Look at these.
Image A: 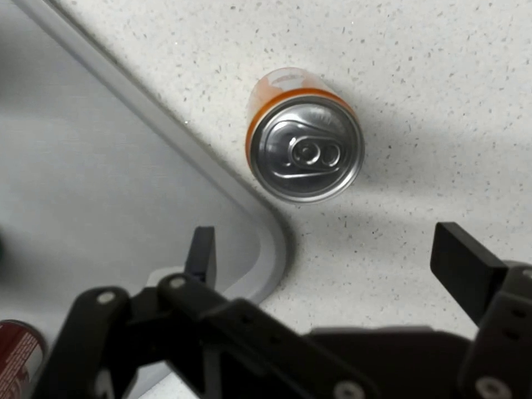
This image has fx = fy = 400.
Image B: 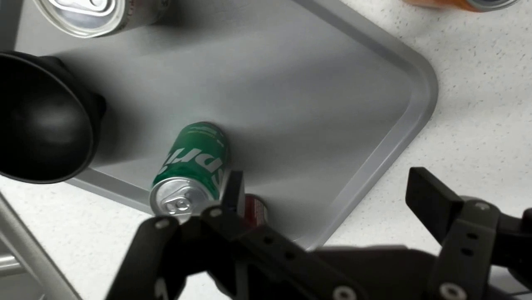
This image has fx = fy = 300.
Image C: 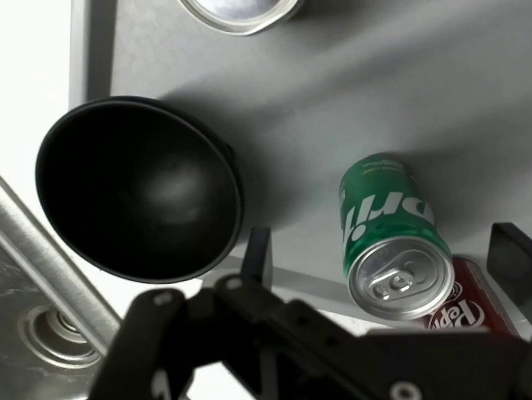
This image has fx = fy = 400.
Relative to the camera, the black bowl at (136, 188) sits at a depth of 293mm.
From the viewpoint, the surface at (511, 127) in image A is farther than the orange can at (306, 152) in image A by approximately 115mm.
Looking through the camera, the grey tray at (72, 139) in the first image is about 284mm away.
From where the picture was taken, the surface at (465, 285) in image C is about 277mm away.
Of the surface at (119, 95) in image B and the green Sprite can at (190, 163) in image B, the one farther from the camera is the surface at (119, 95) in image B.
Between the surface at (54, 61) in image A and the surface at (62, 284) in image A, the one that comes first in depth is the surface at (54, 61) in image A.
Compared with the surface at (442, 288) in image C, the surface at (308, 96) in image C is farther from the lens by 66mm.
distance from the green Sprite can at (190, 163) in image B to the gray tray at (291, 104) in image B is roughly 128mm
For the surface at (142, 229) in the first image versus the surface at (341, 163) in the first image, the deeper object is the surface at (142, 229) in the first image.
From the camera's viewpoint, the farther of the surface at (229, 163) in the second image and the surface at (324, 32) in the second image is the surface at (229, 163) in the second image.
